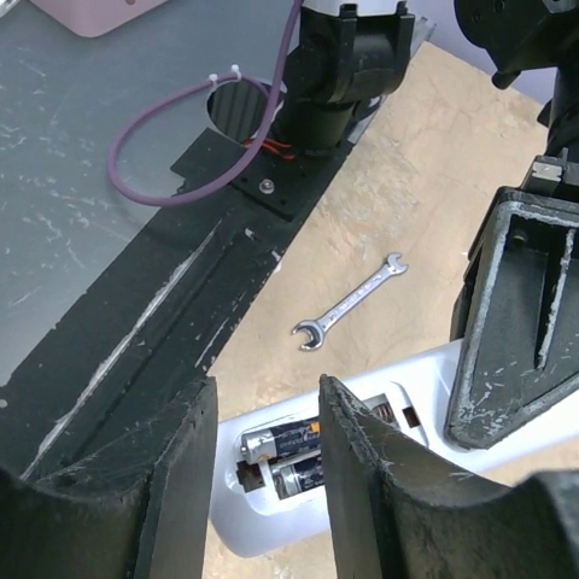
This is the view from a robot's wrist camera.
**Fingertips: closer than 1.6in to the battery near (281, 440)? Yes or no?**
Yes.

